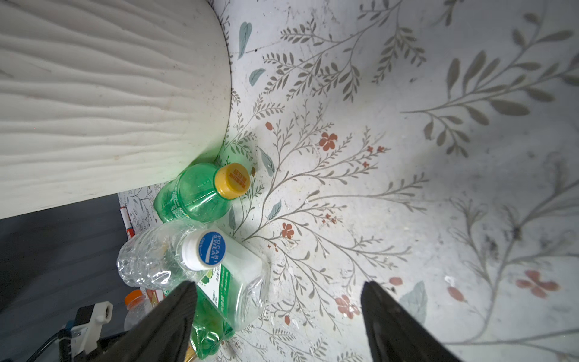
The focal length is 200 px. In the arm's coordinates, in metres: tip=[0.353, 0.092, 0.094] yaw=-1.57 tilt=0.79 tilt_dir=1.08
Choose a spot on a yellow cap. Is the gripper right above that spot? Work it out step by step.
Yellow cap: at (232, 176)
Spot straight below the gripper: (349, 235)
Gap right in the image ≈ -0.094 m
Gap up in the image ≈ 0.039 m
Image right, in the arm's axes = (cos(yaw), sin(yaw)) = (cos(-1.57), sin(-1.57)) = (0.001, -1.000)
Image up, in the arm's axes = (-sin(yaw), cos(yaw)) = (1.000, 0.001)
Move = gap right · image right + gap up · image up = -0.094 · (0.001, -1.000) + 0.039 · (1.000, 0.001) = (0.039, 0.094) m
New position = tip + move = (0.353, 0.092) + (0.039, 0.094) = (0.392, 0.186) m
Length of the move = √(0.039² + 0.094²) = 0.102 m
Lined up (within 0.02 m)? 0.102 ≥ 0.02, so no
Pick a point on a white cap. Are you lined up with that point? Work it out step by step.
White cap: at (204, 243)
Spot straight below the gripper: (349, 235)
Gap right in the image ≈ -0.088 m
Gap up in the image ≈ -0.008 m
Image right, in the arm's axes = (cos(yaw), sin(yaw)) = (cos(-1.57), sin(-1.57)) = (0.001, -1.000)
Image up, in the arm's axes = (-sin(yaw), cos(yaw)) = (1.000, 0.001)
Move = gap right · image right + gap up · image up = -0.088 · (0.001, -1.000) + (-0.008) · (1.000, 0.001) = (-0.008, 0.088) m
New position = tip + move = (0.353, 0.092) + (-0.008, 0.088) = (0.345, 0.180) m
Length of the move = √((-0.008)² + 0.088²) = 0.088 m
Lined up (within 0.02 m)? 0.088 ≥ 0.02, so no
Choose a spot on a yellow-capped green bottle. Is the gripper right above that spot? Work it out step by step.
Yellow-capped green bottle: at (197, 196)
Spot straight below the gripper: (349, 235)
Gap right in the image ≈ -0.135 m
Gap up in the image ≈ 0.018 m
Image right, in the arm's axes = (cos(yaw), sin(yaw)) = (cos(-1.57), sin(-1.57)) = (0.001, -1.000)
Image up, in the arm's axes = (-sin(yaw), cos(yaw)) = (1.000, 0.001)
Move = gap right · image right + gap up · image up = -0.135 · (0.001, -1.000) + 0.018 · (1.000, 0.001) = (0.018, 0.135) m
New position = tip + move = (0.353, 0.092) + (0.018, 0.135) = (0.371, 0.227) m
Length of the move = √(0.018² + 0.135²) = 0.136 m
Lined up (within 0.02 m)? 0.136 ≥ 0.02, so no
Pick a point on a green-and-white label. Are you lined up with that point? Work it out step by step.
Green-and-white label: at (214, 284)
Spot straight below the gripper: (349, 235)
Gap right in the image ≈ -0.134 m
Gap up in the image ≈ -0.077 m
Image right, in the arm's axes = (cos(yaw), sin(yaw)) = (cos(-1.57), sin(-1.57)) = (0.001, -1.000)
Image up, in the arm's axes = (-sin(yaw), cos(yaw)) = (1.000, 0.001)
Move = gap right · image right + gap up · image up = -0.134 · (0.001, -1.000) + (-0.077) · (1.000, 0.001) = (-0.077, 0.134) m
New position = tip + move = (0.353, 0.092) + (-0.077, 0.134) = (0.276, 0.226) m
Length of the move = √((-0.077)² + 0.134²) = 0.155 m
Lined up (within 0.02 m)? 0.155 ≥ 0.02, so no
